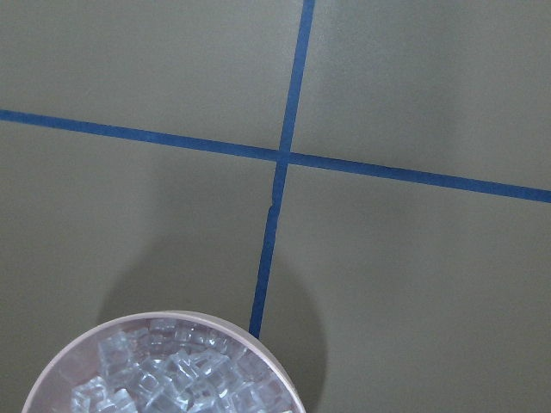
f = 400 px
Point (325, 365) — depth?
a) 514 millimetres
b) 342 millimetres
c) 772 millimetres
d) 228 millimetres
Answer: b) 342 millimetres
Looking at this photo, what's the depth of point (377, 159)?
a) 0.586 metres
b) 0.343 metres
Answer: b) 0.343 metres
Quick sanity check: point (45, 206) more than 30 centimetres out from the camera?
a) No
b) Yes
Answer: b) Yes
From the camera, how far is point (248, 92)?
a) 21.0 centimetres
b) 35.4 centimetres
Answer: b) 35.4 centimetres
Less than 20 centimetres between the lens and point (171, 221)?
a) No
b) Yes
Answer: a) No
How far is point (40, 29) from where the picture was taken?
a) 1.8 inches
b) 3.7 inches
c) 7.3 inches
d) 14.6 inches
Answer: d) 14.6 inches
